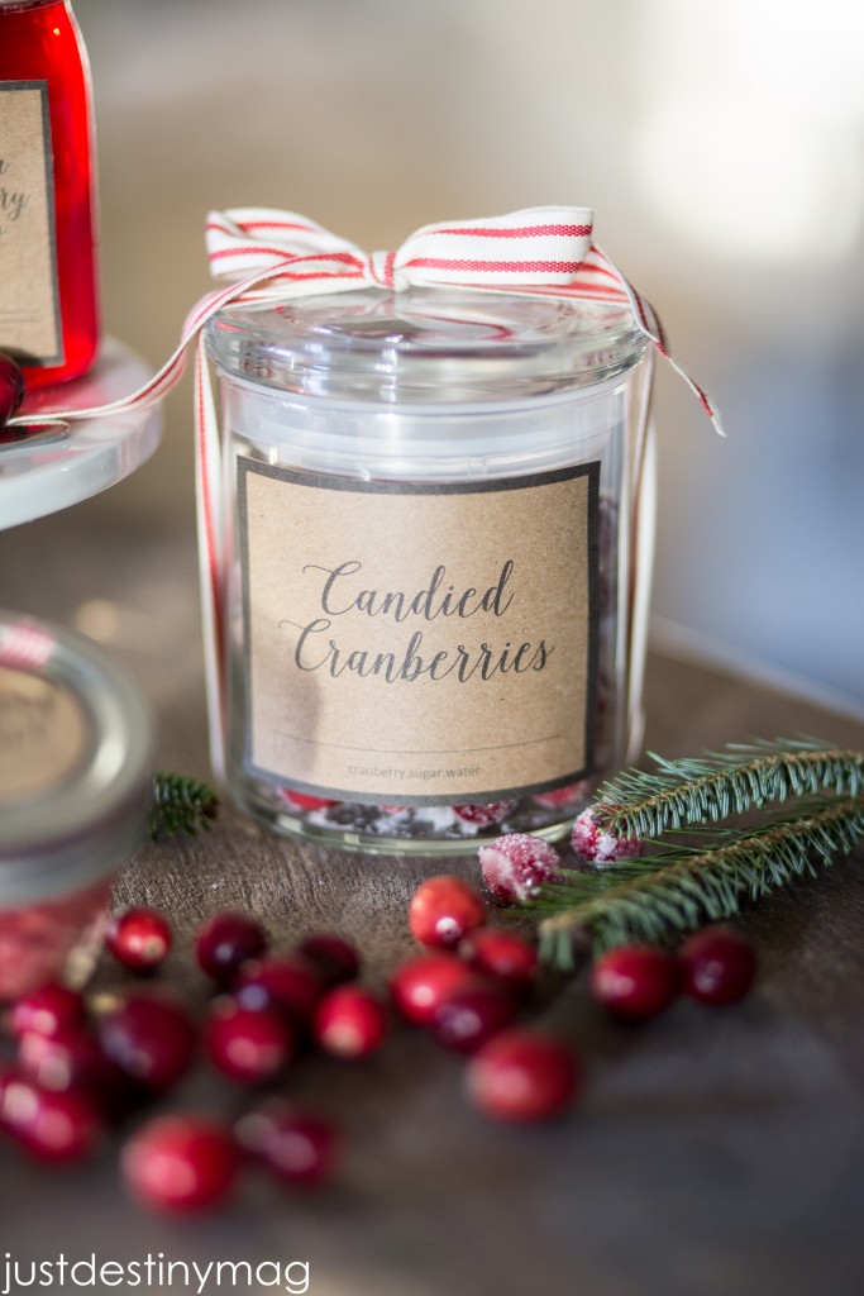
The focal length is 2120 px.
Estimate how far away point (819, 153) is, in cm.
64.9
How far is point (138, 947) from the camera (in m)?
0.426
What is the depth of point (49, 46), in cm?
46.0
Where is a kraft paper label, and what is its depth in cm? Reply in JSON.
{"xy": [420, 633], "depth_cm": 45.4}
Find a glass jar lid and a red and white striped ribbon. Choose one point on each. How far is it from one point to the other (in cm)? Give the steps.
Glass jar lid: at (423, 346), depth ~ 45.0 cm
Red and white striped ribbon: at (347, 268), depth ~ 46.9 cm
Offset in the image plane ~ 2.6 cm
Depth offset = 46.9 - 45.0 = 1.9 cm
Total distance = sqrt(offset in the image plane**2 + depth offset**2) = sqrt(2.6**2 + 1.9**2) = 3.2 cm
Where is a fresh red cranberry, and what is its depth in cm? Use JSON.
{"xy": [180, 1165], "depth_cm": 36.9}
